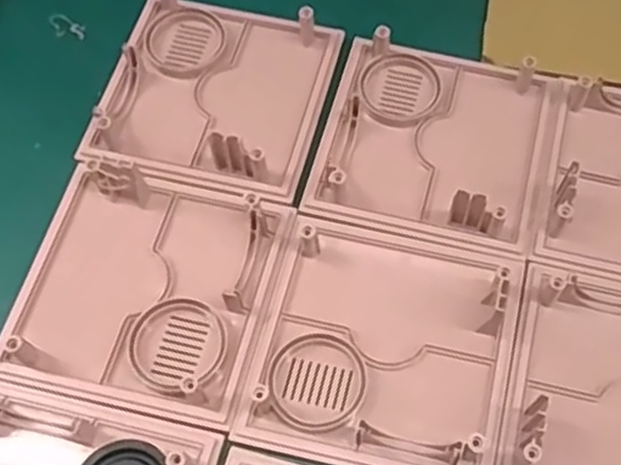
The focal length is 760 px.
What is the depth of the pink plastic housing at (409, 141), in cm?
36.4
